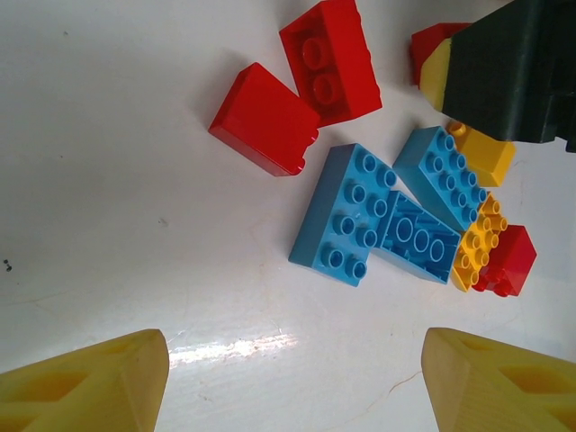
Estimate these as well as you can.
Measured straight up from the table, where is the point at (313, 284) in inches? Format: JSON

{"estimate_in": 0.0}

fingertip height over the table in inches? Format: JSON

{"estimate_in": 2.7}

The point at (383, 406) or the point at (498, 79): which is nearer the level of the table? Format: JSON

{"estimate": "point at (383, 406)"}

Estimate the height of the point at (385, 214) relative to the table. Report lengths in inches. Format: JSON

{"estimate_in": 0.8}

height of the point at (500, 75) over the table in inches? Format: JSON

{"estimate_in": 2.5}

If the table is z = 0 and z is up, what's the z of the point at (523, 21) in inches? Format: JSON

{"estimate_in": 2.8}

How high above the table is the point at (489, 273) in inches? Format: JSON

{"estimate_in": 0.9}

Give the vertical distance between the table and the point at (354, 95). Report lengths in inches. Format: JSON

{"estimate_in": 1.2}

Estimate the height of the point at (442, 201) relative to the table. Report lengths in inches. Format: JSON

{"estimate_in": 0.7}

